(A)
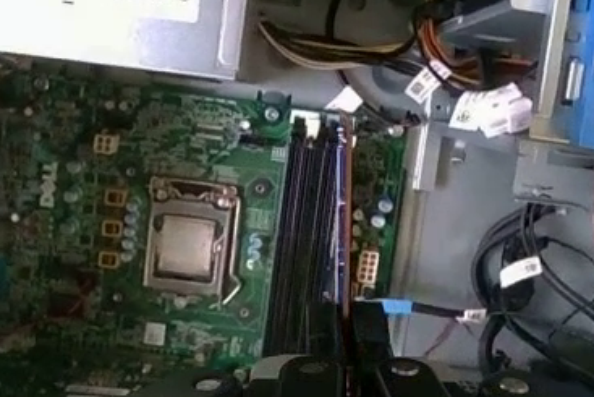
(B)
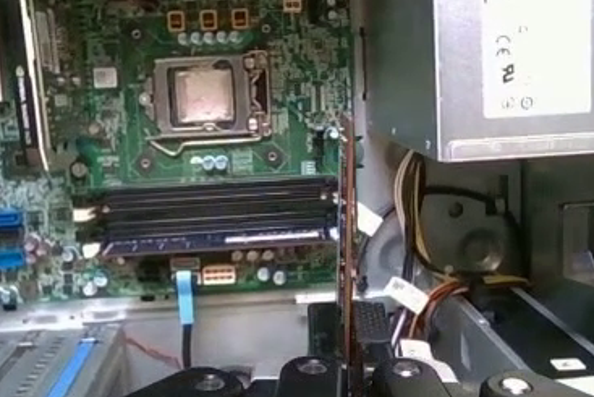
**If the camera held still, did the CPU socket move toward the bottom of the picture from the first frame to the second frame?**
no

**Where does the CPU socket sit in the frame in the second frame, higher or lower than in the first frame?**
higher

